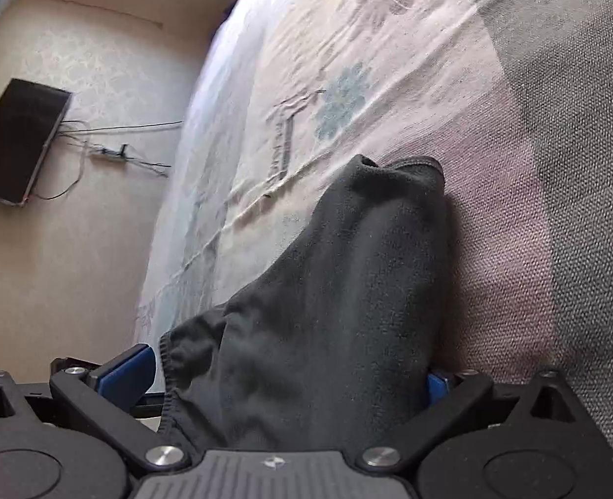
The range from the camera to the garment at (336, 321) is 6.3 inches.
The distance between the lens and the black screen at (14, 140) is 54.5 inches.
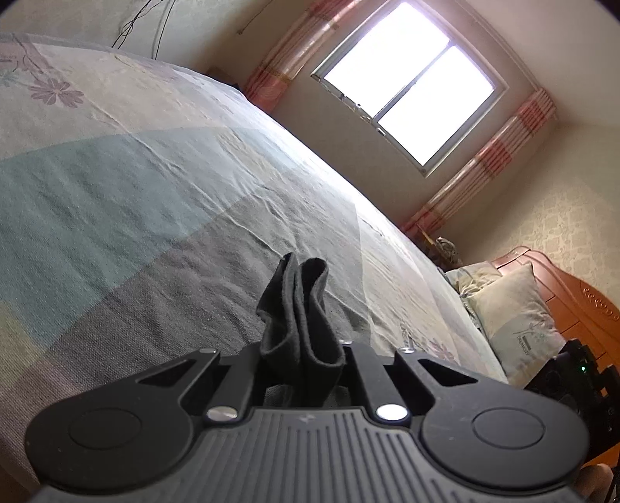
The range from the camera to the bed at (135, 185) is 9.6 inches.
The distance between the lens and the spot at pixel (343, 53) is 84.4 inches.
